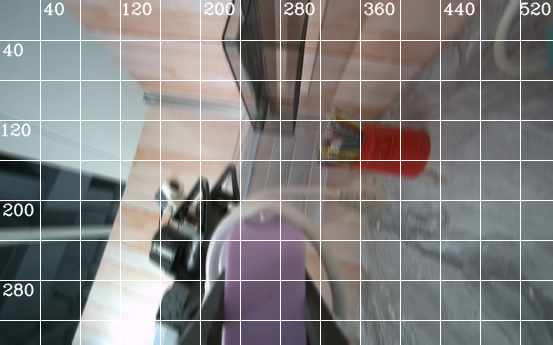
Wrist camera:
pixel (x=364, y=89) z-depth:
0.544 m
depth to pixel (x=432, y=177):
0.329 m
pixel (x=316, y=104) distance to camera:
0.657 m
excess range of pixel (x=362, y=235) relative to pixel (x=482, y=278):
0.404 m
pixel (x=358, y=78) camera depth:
0.513 m
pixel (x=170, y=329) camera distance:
0.338 m
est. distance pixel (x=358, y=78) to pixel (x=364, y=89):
0.047 m
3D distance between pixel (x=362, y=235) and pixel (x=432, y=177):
0.354 m
